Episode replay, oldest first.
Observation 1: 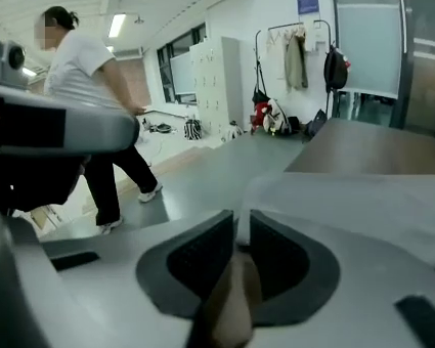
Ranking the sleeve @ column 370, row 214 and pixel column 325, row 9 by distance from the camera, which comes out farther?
Ranking the sleeve @ column 370, row 214 and pixel column 325, row 9 by depth, the farther comes out as pixel column 325, row 9.
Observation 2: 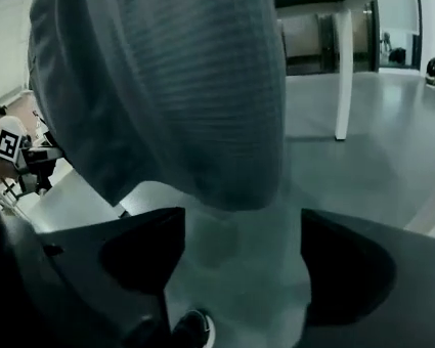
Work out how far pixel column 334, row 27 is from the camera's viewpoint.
Relative to the camera, pixel column 334, row 27 sits at a depth of 3.9ft.
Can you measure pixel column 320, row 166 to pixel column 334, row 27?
Pixel column 320, row 166 and pixel column 334, row 27 are 7.9ft apart.
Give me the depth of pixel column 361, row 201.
Looking through the camera, pixel column 361, row 201 is about 1.6ft away.
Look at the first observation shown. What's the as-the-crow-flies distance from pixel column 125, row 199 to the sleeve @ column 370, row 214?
The direct distance between pixel column 125, row 199 and the sleeve @ column 370, row 214 works out to 5.8ft.
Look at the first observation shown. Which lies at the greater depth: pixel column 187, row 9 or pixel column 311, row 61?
From the camera's viewpoint, the farther of pixel column 187, row 9 and pixel column 311, row 61 is pixel column 187, row 9.
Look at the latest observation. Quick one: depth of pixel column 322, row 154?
Pixel column 322, row 154 is at a depth of 2.3ft.
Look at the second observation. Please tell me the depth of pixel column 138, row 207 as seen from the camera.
Pixel column 138, row 207 has a depth from the camera of 2.6ft.
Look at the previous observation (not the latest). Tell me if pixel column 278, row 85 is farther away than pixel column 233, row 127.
no
